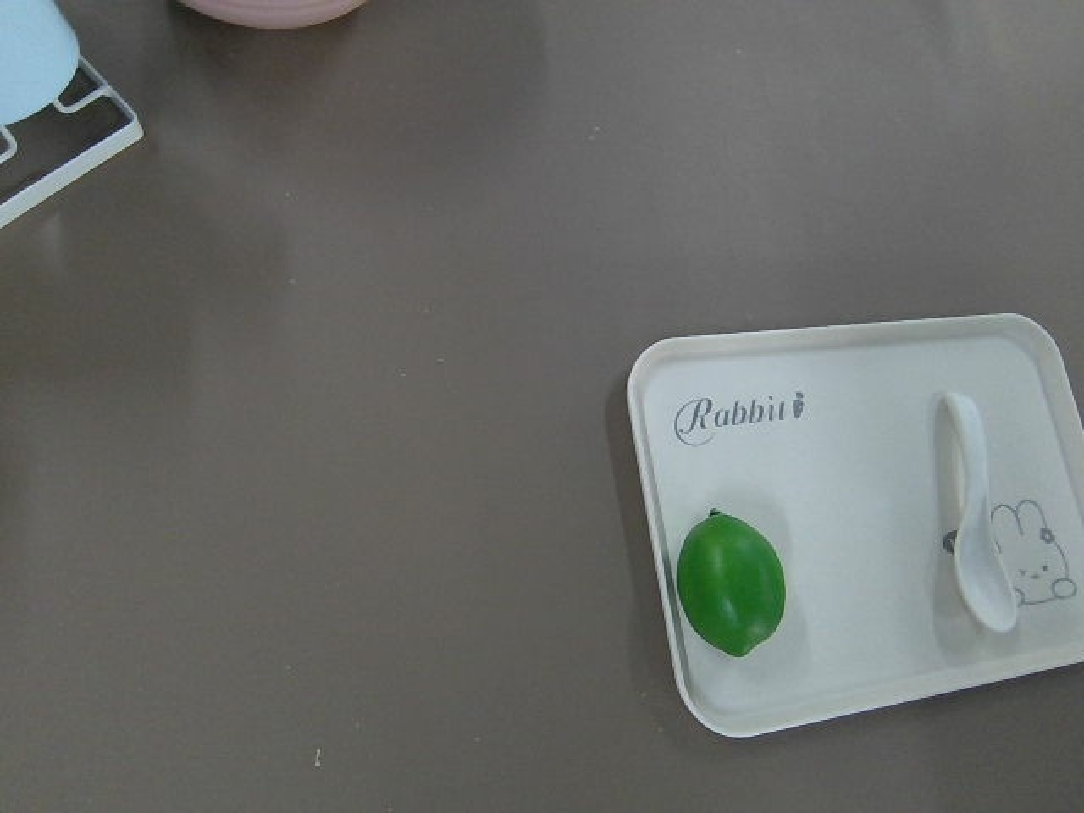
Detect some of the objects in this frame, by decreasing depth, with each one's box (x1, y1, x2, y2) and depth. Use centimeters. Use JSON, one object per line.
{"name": "white rectangular tray", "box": [628, 315, 1084, 737], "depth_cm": 47.7}
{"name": "white spoon", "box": [943, 393, 1018, 632], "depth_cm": 46.9}
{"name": "white wire rack", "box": [0, 58, 142, 229], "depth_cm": 40.4}
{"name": "green lime", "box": [678, 510, 786, 657], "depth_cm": 39.8}
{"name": "light blue cup", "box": [0, 0, 80, 125], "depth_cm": 33.1}

